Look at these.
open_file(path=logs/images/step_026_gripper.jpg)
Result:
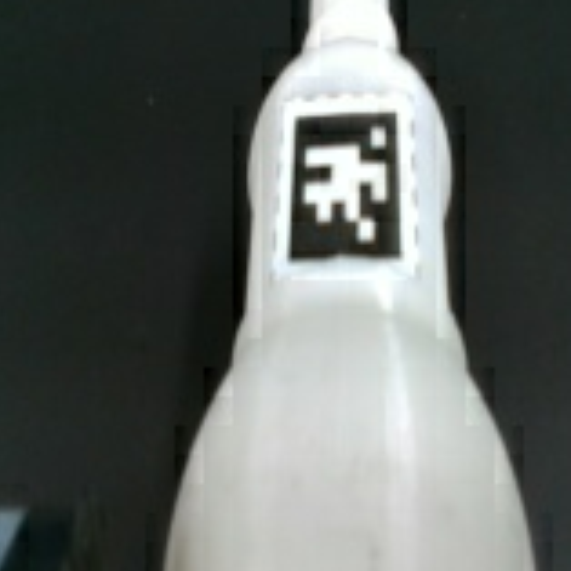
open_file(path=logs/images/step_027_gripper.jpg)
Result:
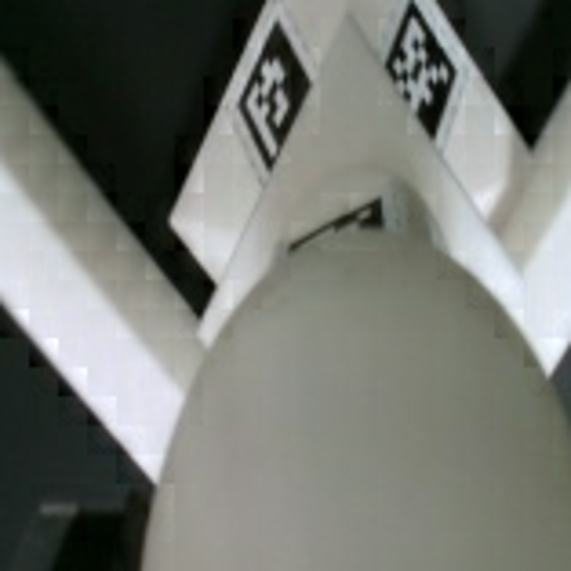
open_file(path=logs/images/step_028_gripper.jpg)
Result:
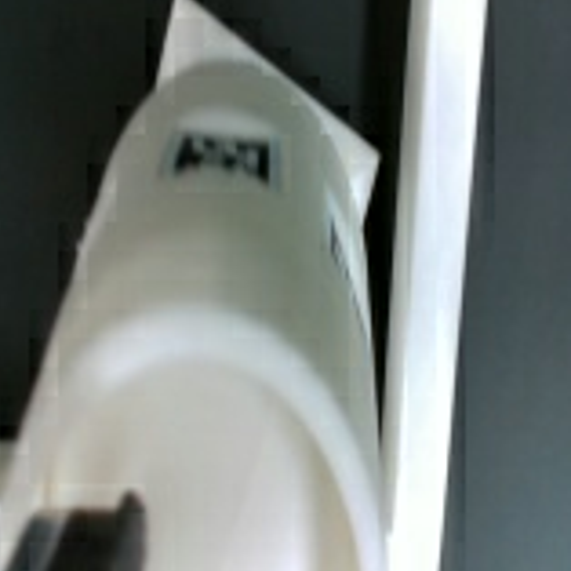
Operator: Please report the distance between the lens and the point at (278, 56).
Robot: About 22.7 cm.
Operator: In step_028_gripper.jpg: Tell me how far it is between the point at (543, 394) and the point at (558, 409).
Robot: About 0.8 cm apart.
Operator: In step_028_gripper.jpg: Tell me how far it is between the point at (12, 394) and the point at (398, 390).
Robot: That's roughly 15.6 cm.
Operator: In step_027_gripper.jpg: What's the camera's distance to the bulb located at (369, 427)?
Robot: 6.8 cm or so.
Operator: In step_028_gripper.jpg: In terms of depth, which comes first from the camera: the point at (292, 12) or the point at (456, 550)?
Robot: The closer one is the point at (292, 12).
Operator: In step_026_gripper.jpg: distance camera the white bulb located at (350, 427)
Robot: Roughly 7.8 cm.
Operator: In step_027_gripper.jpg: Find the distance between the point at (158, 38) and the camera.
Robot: That's 18.8 cm.
